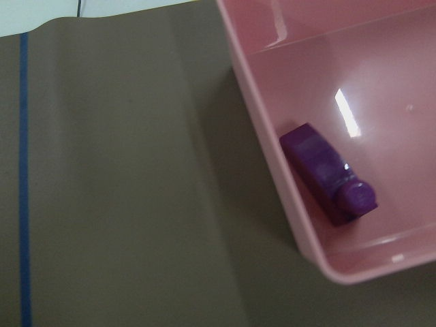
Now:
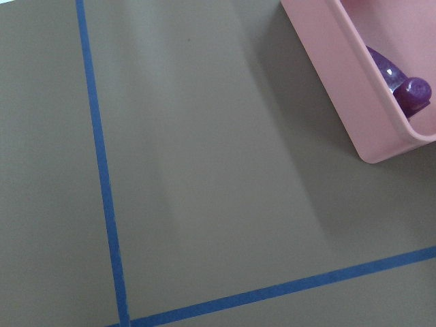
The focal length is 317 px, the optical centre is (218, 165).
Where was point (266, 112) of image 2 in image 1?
[204, 193]
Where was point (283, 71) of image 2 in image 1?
[227, 146]
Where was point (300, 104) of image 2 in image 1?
[242, 186]
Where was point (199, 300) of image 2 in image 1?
out of view
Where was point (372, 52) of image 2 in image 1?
[319, 138]
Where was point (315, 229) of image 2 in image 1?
out of view
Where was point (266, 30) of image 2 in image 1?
[213, 98]
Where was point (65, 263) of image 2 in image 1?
out of view
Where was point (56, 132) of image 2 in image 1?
out of view
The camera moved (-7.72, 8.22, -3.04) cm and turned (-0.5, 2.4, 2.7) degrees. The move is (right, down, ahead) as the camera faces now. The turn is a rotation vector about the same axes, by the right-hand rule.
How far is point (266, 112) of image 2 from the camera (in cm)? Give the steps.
Match in image 1: (204, 193)
Lens distortion: small
With the camera's turn undone = (204, 193) rotated by (0.5, -2.4, -2.7) degrees = (192, 191)
Shift in y = 191 - 112 = 79 px
Pixels from centre = 191 - 165 = 26 px
Depth = (focal length × move down - pixels from centre × move ahead) / shift = (317 × 8.22 - 26 × (-3.04)) / 79 = (2605.74 - (-79.04)) / 79 = 2684.78 / 79 = 34.0 cm
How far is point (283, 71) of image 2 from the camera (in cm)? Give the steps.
Match in image 1: (227, 146)
Lens distortion: small
With the camera's turn undone = (227, 146) rotated by (0.5, -2.4, -2.7) degrees = (213, 143)
Shift in y = 143 - 71 = 72 px
Pixels from centre = 143 - 165 = -22 px
Depth = (focal length × move down - pixels from centre × move ahead) / shift = (317 × 8.22 - (-22) × (-3.04)) / 72 = (2605.74 - 66.88) / 72 = 2538.86 / 72 = 35.3 cm
